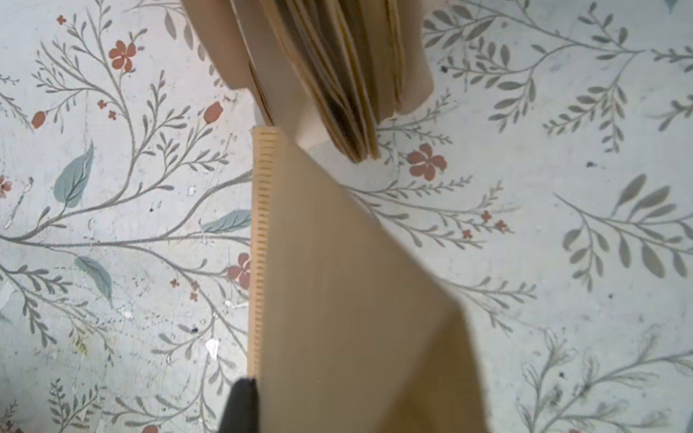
Input: Which of the surface at (350, 108) and the surface at (197, 413) is the camera farther from?
Output: the surface at (197, 413)
Input: How far does the surface at (350, 108) sit from the surface at (239, 147)?
Output: 74mm
Input: Could you figure out which of the surface at (35, 86) and the surface at (145, 332) is farther away?
Output: the surface at (145, 332)
Input: depth of the surface at (72, 79)
Output: 187mm
Input: Range to the surface at (239, 147)?
Output: 197mm
Input: distance camera the surface at (583, 190)
Output: 204mm
Input: Please estimate how far the surface at (35, 86) lies from the surface at (72, 79).
Output: 20mm
